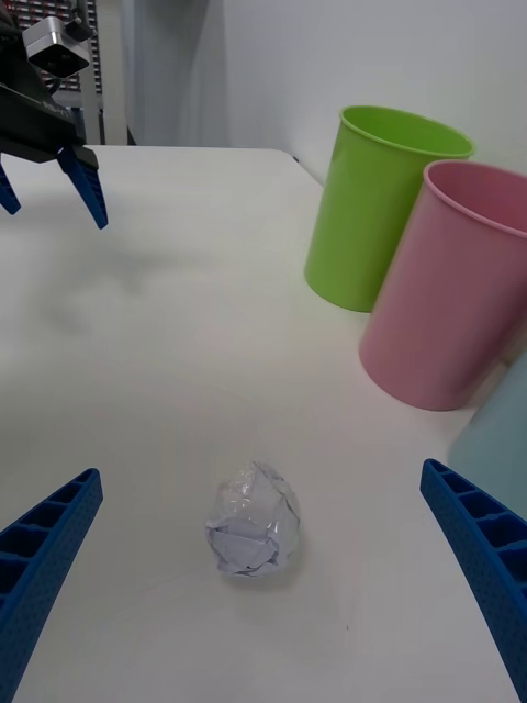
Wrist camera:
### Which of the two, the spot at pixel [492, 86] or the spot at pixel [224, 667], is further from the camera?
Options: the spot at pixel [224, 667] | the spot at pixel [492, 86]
the spot at pixel [492, 86]

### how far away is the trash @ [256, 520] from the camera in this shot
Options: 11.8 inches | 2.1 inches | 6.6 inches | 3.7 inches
11.8 inches

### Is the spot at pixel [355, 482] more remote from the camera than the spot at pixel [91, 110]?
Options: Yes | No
No

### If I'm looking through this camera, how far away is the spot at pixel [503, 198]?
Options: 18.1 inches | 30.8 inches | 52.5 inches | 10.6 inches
18.1 inches

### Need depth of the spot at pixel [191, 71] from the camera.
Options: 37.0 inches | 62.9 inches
62.9 inches

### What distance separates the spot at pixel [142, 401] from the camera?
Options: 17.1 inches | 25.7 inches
17.1 inches

